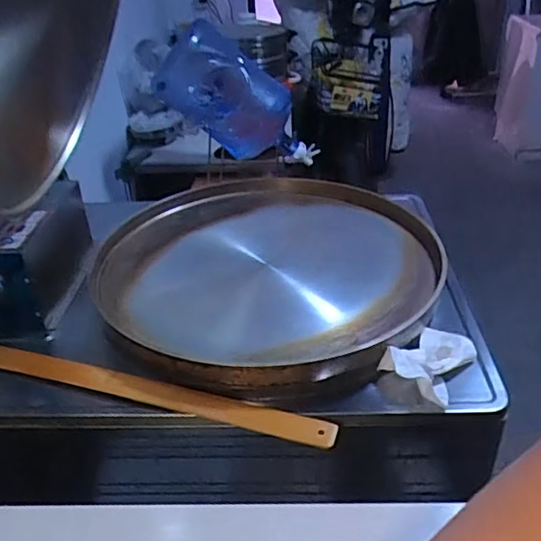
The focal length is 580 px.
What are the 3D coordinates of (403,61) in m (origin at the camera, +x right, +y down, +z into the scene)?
(0.630, -0.990, 2.744)

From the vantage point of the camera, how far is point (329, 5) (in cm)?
215.4

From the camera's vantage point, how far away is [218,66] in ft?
5.021

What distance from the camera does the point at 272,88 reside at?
1670mm

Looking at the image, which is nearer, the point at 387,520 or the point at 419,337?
the point at 387,520

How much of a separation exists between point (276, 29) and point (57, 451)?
1621 millimetres

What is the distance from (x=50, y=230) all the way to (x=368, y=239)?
59.4 cm

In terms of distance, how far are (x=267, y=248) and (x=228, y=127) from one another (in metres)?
0.761

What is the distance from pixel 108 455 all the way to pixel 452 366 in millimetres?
483

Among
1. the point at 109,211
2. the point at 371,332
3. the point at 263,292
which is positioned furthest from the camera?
the point at 109,211

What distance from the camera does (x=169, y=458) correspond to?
0.790 meters

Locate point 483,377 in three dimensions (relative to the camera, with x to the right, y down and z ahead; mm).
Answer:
(289, 144, 783)

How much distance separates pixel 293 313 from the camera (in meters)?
0.889

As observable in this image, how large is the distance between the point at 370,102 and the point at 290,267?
1.539 m

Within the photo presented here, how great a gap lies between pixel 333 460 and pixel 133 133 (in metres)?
1.541

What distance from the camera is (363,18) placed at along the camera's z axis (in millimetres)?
2260

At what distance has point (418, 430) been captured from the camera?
2.465 ft

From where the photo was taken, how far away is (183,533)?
19.98 inches

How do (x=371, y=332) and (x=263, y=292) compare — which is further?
(x=263, y=292)

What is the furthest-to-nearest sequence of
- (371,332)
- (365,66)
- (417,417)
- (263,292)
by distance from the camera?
(365,66) > (263,292) > (371,332) > (417,417)

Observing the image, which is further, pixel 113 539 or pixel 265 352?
pixel 265 352

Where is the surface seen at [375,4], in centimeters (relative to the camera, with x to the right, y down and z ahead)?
(40.6, -102.6, 223.6)

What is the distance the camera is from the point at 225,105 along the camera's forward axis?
1604 millimetres
